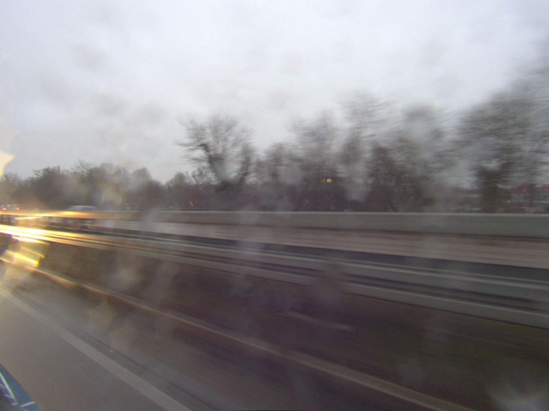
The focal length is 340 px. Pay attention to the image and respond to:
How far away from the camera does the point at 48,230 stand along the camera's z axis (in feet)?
36.7

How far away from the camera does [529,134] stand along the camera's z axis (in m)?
21.6

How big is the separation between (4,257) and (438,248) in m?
11.8

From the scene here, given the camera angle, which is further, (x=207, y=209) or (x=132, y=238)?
(x=207, y=209)

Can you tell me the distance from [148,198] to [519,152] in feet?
184

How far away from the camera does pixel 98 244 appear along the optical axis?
7.60 meters

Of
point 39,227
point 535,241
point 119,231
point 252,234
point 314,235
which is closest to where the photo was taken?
point 535,241

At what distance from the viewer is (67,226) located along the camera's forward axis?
11.0 m

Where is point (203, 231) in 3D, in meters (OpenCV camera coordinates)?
(-1.26, 0.45, 6.07)

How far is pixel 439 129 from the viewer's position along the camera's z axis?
2167 centimetres

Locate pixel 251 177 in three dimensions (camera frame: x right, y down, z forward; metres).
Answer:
(-2.36, -2.83, 35.52)

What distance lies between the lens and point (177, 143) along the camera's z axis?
101 feet

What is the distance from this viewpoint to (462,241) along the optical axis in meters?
3.06

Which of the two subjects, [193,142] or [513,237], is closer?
[513,237]

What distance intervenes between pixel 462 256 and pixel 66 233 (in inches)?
353

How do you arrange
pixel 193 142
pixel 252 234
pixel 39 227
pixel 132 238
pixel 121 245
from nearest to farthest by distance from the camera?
pixel 252 234
pixel 121 245
pixel 132 238
pixel 39 227
pixel 193 142

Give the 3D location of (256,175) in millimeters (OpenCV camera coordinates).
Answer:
(-1590, -2656, 30810)

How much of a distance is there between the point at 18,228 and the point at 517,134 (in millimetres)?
25809

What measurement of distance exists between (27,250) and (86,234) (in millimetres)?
3728

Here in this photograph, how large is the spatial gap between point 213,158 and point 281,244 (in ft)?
92.1

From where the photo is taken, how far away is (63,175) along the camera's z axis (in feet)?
213

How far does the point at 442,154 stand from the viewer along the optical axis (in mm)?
19424
